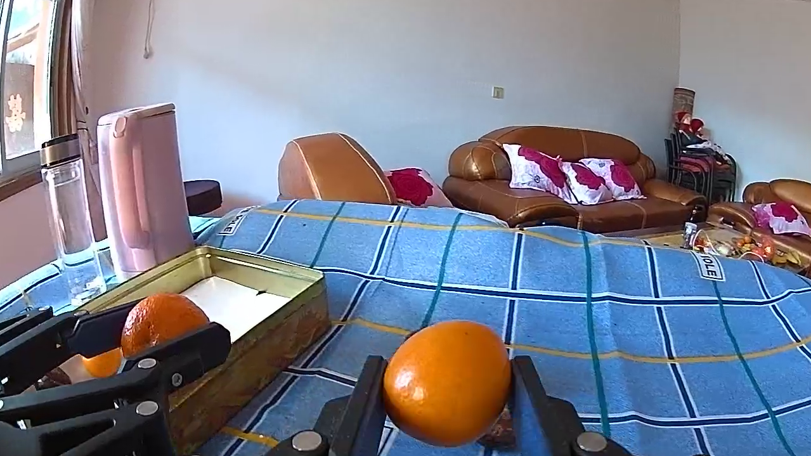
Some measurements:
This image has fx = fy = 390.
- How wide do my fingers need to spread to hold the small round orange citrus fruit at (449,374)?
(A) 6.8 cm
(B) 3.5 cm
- B
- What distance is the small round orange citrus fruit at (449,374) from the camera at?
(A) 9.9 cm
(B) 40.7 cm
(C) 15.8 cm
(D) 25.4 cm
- A
